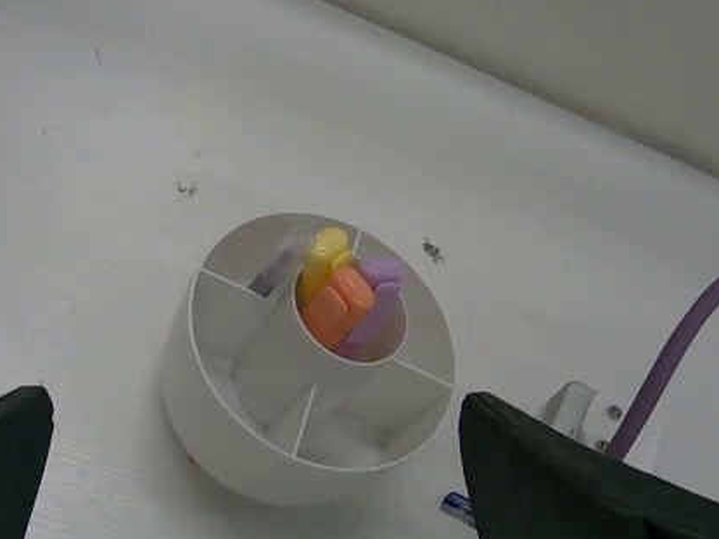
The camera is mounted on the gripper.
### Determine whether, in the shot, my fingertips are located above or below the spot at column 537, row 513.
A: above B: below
A

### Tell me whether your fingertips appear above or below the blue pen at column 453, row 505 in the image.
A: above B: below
A

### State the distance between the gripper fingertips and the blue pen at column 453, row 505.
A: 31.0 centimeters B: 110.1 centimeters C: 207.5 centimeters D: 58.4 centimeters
A

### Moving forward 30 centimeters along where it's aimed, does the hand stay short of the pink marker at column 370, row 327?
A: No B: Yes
A

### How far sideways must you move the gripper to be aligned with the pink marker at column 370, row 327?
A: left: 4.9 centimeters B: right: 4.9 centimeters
B

